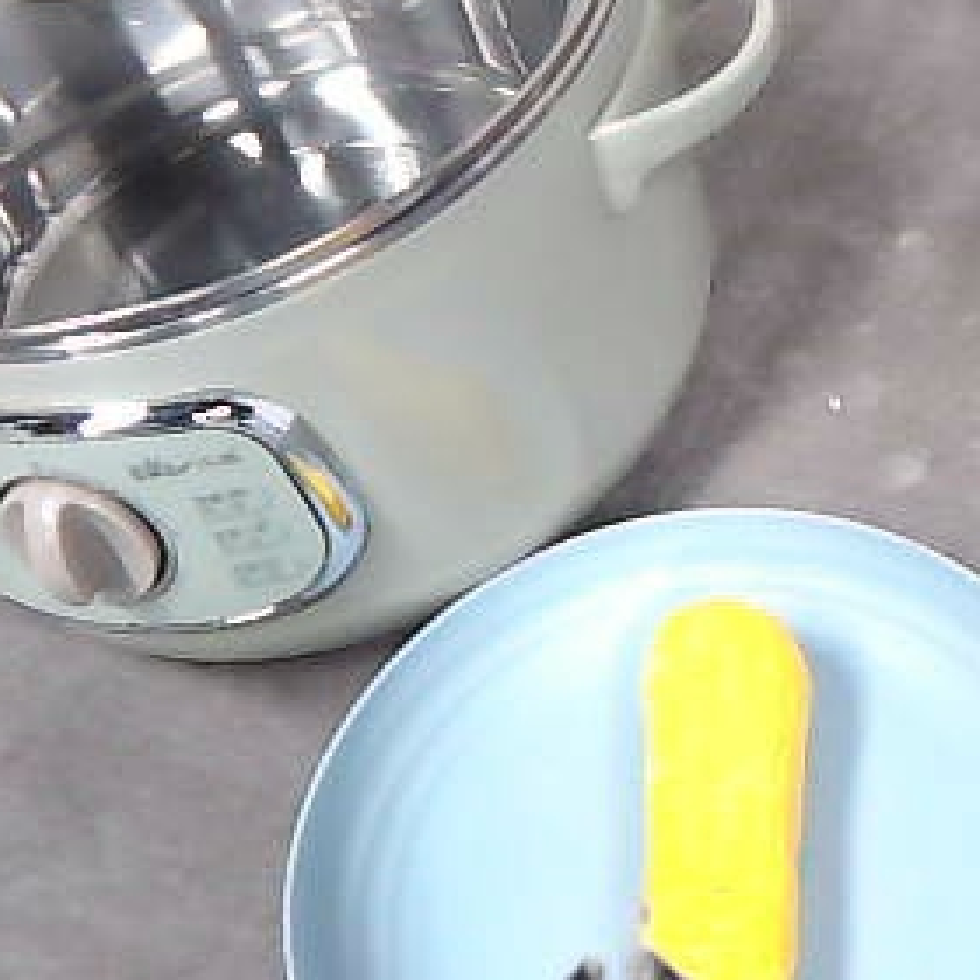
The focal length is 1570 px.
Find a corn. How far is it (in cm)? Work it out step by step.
Pixel: (726, 673)
Edges: (645, 833), (799, 833)
Apparent size = 799 − 645 = 154 px
Physical size ≈ 3.6 cm
Depth = focal length × physical size / apparent size = 1570 × 3.6 / 154 = 36.7 cm
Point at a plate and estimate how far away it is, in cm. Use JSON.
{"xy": [463, 866], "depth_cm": 40.0}
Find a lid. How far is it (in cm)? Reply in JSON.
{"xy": [33, 131], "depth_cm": 48.0}
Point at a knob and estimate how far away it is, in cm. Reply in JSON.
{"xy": [82, 540], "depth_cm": 37.3}
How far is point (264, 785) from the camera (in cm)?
43.3
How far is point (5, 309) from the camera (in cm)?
47.4
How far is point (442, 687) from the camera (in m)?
0.419
